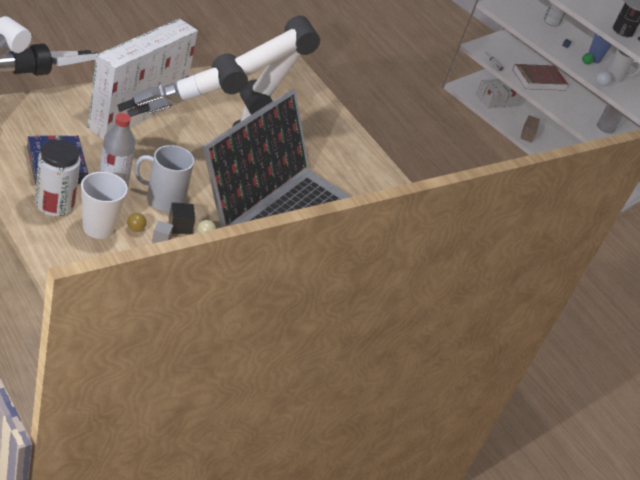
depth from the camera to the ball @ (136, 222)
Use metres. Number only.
2.13

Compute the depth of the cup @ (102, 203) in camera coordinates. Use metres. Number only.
2.04

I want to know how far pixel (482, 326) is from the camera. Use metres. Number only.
2.04

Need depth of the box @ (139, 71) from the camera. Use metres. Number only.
2.29

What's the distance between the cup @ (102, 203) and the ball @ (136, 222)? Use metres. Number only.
0.11

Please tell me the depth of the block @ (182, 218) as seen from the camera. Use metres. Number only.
2.16

